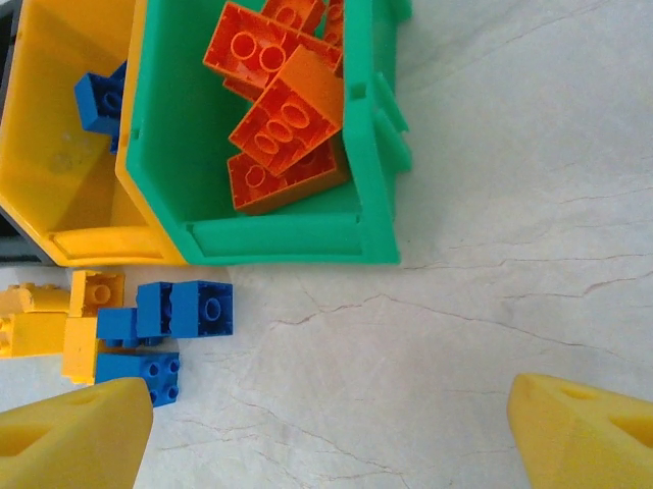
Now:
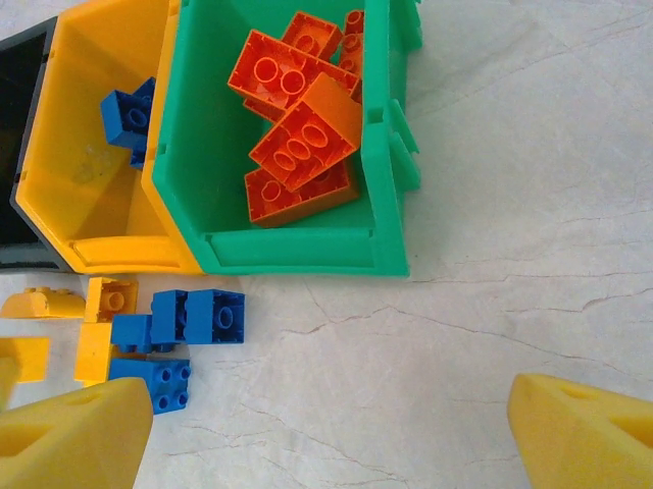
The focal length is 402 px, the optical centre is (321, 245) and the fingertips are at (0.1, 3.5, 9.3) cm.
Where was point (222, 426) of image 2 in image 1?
[214, 420]
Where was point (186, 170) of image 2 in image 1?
[162, 156]
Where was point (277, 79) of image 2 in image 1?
[255, 56]
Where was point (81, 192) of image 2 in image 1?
[59, 181]
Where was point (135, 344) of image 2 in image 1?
[121, 339]
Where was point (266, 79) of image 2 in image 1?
[244, 56]
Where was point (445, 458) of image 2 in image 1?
[440, 450]
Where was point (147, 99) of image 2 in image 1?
[123, 81]
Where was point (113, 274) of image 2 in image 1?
[97, 267]
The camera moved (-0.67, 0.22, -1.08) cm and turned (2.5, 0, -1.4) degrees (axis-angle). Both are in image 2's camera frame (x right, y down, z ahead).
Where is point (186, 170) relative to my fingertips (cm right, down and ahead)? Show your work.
In image 1: (162, 156)
Lens distortion: small
With the camera's turn undone = (162, 156) rotated by (-2.5, 0, 1.4) degrees = (165, 170)
Shift in x = 165 − 186 = -21 px
Pixels from centre = 165 − 321 = -156 px
Depth = (focal length × move right − pixels from centre × move ahead) ÷ shift = (402 × (-0.67) − (-156) × (-1.08)) ÷ (-21) = (-269.34 − 168.48) ÷ (-21) = -437.82 ÷ (-21) = 20.8 cm
Right of the camera = (x − centre x) × depth ÷ focal length = (186 − 321) × 20.8 ÷ 402 = -7.0 cm
Down from the camera = (y − centre y) × depth ÷ focal length = (170 − 245) × 20.8 ÷ 402 = -3.9 cm
From the fingertips = (right, down, depth) − fingertips = (-7.0, -3.9, 20.8) − (0.1, 3.5, 9.3) = (-7.1, -7.4, 11.5) cm
Is that point where the fingertips would close? no
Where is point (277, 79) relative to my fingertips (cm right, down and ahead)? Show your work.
In image 1: (255, 56)
Lens distortion: small
With the camera's turn undone = (255, 56) rotated by (-2.5, 0, 1.4) degrees = (261, 75)
Shift in x = 261 − 277 = -16 px
Pixels from centre = 261 − 321 = -60 px
Depth = (focal length × move right − pixels from centre × move ahead) ÷ shift = (402 × (-0.67) − (-60) × (-1.08)) ÷ (-16) = (-269.34 − 64.8) ÷ (-16) = -334.14 ÷ (-16) = 20.9 cm
Right of the camera = (x − centre x) × depth ÷ focal length = (277 − 321) × 20.9 ÷ 402 = -2.3 cm
Down from the camera = (y − centre y) × depth ÷ focal length = (79 − 245) × 20.9 ÷ 402 = -8.6 cm
From the fingertips = (right, down, depth) − fingertips = (-2.3, -8.6, 20.9) − (0.1, 3.5, 9.3) = (-2.4, -12.1, 11.6) cm
Is that point where the fingertips would close? no
